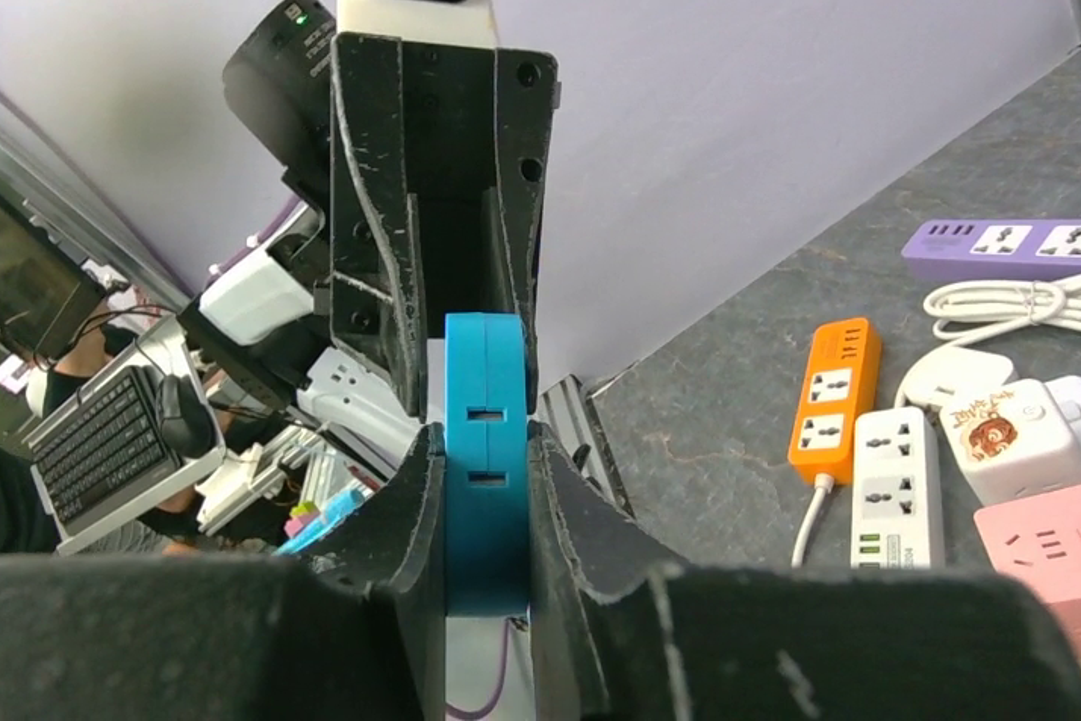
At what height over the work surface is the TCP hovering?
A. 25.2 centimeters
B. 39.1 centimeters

B.

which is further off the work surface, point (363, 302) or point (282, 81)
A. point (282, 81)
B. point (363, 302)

A.

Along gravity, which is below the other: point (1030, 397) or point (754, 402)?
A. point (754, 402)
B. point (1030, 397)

A.

